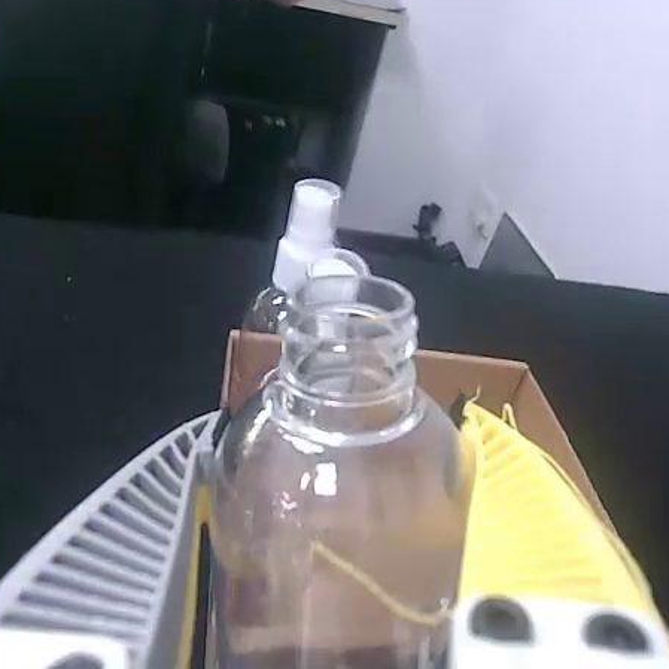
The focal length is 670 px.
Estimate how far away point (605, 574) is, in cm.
8.6
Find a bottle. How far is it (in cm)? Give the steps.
Location: (341, 489)
Endpoints: (211, 471), (469, 476)
Apparent size = √((469 − 211)² + (476 − 471)²) = 258 px
True size ≈ 4.2 cm
Distance from the camera = focal length × true size / apparent size = 670 × 4.2 / 258 = 10.9 cm
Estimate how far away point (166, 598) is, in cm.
8.6
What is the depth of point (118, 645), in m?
0.072
